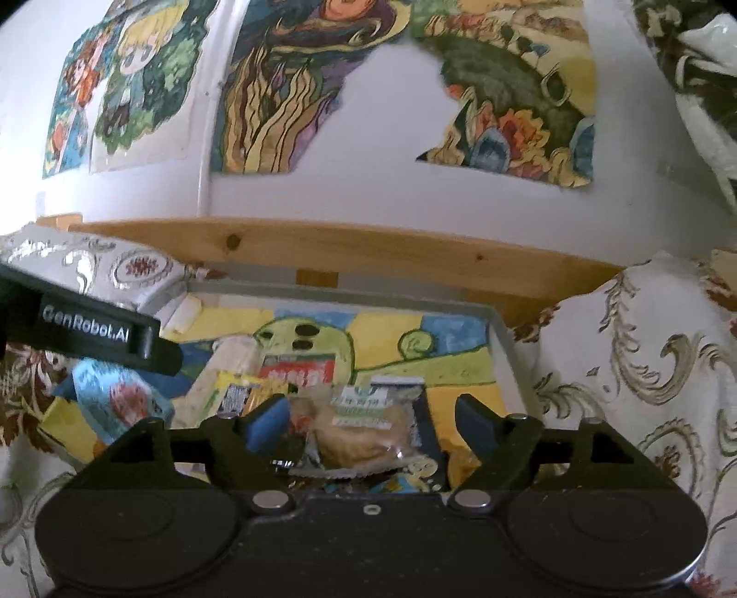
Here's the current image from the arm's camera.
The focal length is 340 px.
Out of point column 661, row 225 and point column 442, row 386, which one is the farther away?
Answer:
point column 661, row 225
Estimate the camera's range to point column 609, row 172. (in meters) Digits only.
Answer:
0.361
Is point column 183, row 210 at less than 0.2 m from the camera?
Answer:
no
